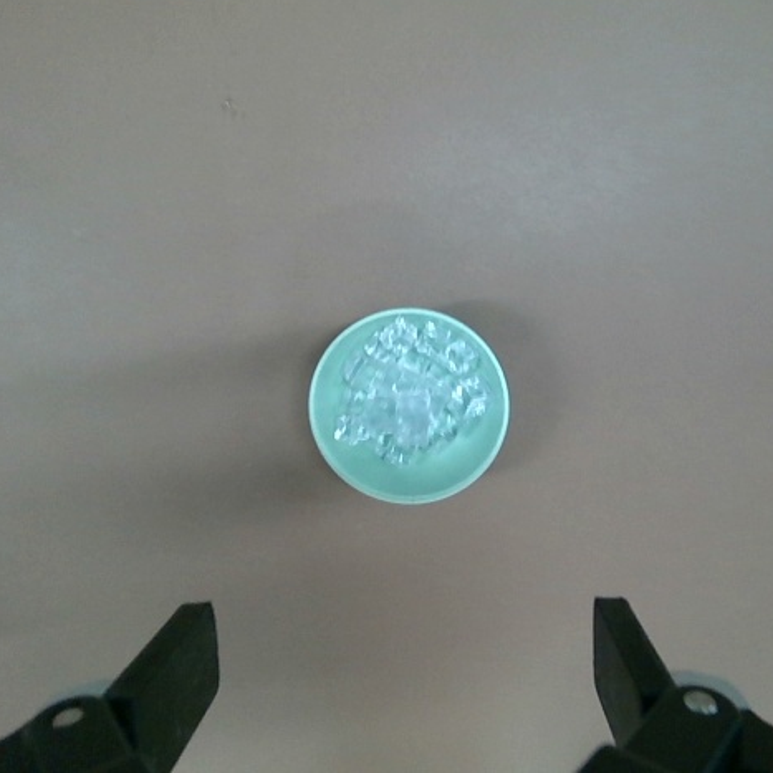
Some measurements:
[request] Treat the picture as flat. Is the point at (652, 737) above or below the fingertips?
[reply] In the picture, the point at (652, 737) is below the fingertips.
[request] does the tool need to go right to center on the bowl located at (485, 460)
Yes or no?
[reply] yes
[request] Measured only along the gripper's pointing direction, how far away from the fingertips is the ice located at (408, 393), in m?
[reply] Approx. 0.295 meters.
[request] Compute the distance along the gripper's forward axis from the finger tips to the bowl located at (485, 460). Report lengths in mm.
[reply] Something like 273 millimeters.
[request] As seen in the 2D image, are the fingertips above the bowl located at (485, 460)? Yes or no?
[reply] No.
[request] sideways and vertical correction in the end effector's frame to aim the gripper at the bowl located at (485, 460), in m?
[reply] It's 0.040 meters right and 0.028 meters down in the gripper's frame.
